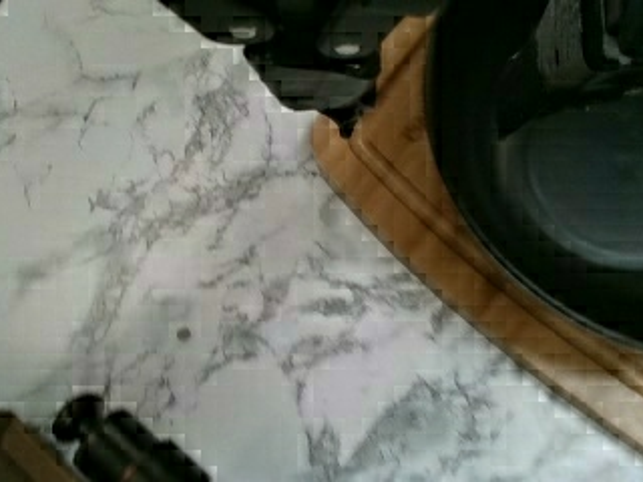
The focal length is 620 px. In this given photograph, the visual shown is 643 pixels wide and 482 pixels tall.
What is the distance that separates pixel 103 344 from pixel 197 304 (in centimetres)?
4.7

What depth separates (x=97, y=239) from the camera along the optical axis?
0.30 m

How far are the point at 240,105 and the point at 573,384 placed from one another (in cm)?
19.5

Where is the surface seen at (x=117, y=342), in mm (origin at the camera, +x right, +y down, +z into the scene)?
(-93, 46, 283)

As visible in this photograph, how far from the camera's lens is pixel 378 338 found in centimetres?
26.9

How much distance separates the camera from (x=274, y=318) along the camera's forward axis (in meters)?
0.28

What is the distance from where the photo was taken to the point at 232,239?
0.947 ft

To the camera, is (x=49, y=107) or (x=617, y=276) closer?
(x=617, y=276)

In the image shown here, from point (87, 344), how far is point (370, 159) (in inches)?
6.06

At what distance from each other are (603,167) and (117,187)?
0.724 ft

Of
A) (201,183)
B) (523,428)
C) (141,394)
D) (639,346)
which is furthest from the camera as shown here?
(201,183)

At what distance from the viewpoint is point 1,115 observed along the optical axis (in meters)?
0.32

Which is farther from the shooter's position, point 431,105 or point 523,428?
point 523,428

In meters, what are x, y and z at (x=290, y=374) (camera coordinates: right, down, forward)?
(-0.014, 0.058, 0.270)

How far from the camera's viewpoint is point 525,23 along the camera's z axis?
25.0cm

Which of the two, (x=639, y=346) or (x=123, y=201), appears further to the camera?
(x=123, y=201)

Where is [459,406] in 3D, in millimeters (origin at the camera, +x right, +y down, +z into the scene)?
(57, 69, 258)

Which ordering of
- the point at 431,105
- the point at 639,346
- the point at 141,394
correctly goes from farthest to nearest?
the point at 141,394 → the point at 431,105 → the point at 639,346

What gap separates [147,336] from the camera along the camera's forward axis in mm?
282

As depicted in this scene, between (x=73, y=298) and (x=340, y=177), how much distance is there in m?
0.14

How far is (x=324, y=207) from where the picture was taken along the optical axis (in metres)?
0.29

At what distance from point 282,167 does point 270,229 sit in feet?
0.10

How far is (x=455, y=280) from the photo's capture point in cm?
25.4
